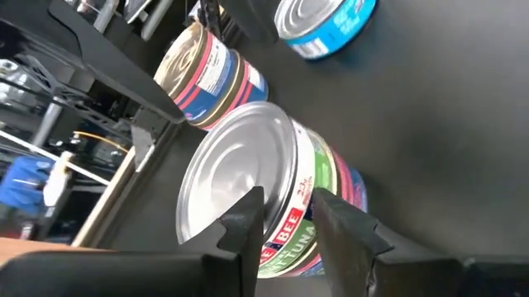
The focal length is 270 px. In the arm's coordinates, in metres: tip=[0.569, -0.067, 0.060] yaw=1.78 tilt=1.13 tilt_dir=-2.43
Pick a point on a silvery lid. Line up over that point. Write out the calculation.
Silvery lid: pixel (247, 178)
Spot straight below the gripper: (291, 197)
Gap right in the picture ≈ -0.017 m
Gap up in the picture ≈ 0.011 m
Picture right, in the arm's axes = (cos(yaw), sin(yaw)) = (cos(1.78), sin(1.78)) = (-0.208, 0.978)
Picture up, in the arm's axes = (-sin(yaw), cos(yaw)) = (-0.978, -0.208)
Move = gap right × picture right + gap up × picture up = -0.017 × (-0.208, 0.978) + 0.011 × (-0.978, -0.208) = (-0.007, -0.019) m
Goal = tip + move = (0.569, -0.067) + (-0.007, -0.019) = (0.562, -0.086) m
Distance to move = √((-0.007)² + (-0.019)²) = 0.02025 m
Lined up to begin with (within 0.02 m)? 0.02025 ≥ 0.02, so no
